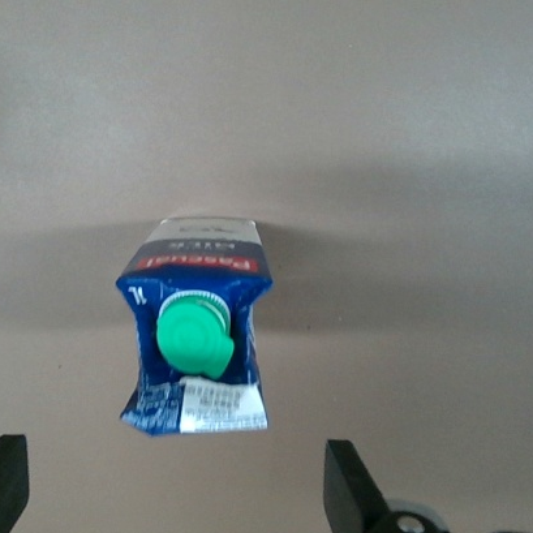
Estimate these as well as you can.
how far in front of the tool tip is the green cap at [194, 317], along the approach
Roughly 5.0 centimeters.
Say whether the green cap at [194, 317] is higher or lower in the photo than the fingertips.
Higher.
